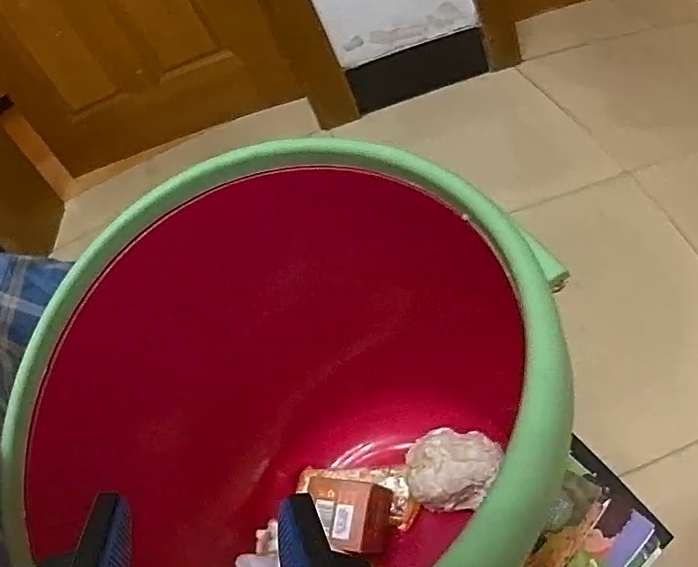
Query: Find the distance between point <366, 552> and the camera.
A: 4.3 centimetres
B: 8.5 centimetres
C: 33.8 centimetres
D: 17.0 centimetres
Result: C
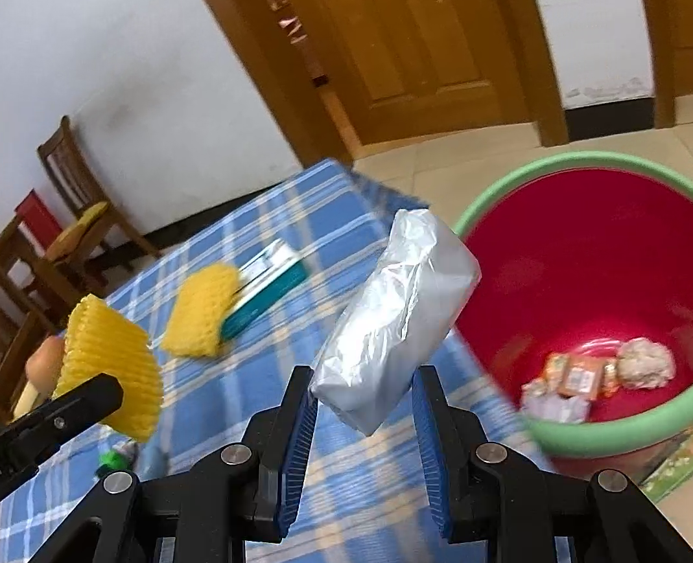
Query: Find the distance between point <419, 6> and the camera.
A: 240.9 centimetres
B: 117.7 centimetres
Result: B
